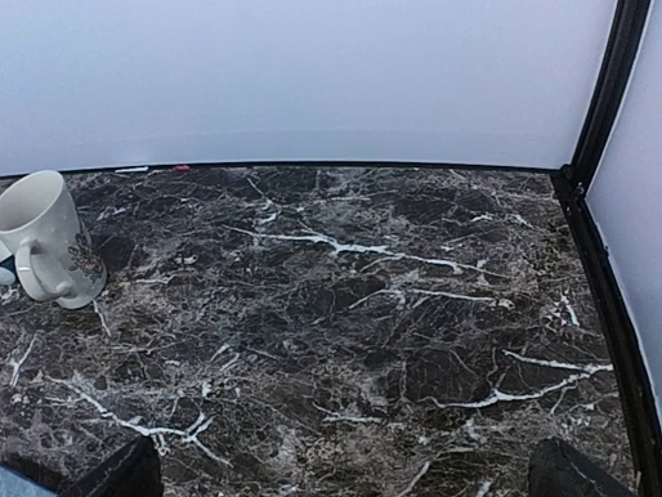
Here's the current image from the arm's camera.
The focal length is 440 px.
Which has the lower depth value, the spot at [591, 282] or the spot at [222, 416]?
[A] the spot at [591, 282]
[B] the spot at [222, 416]
Answer:
[B]
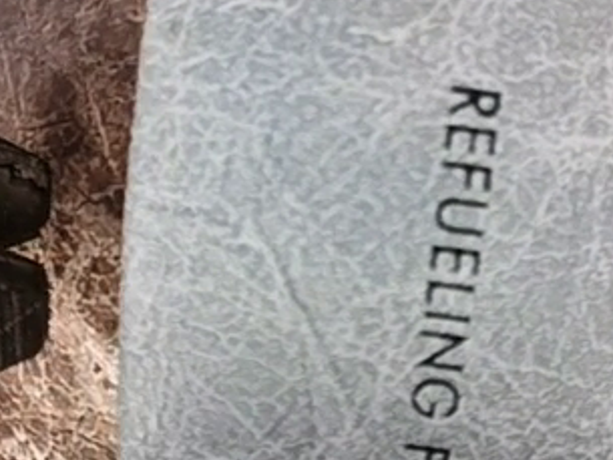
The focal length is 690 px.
Which has the lower depth value, the spot at [89, 276] or the spot at [332, 227]?
[A] the spot at [89, 276]
[B] the spot at [332, 227]
Answer:
[B]
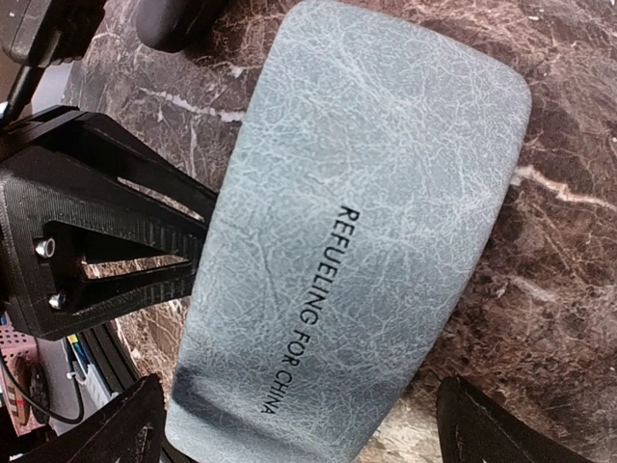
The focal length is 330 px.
Which has the lower depth value, the spot at [390, 224] or the spot at [474, 43]?
[A] the spot at [474, 43]
[B] the spot at [390, 224]
Answer:
[B]
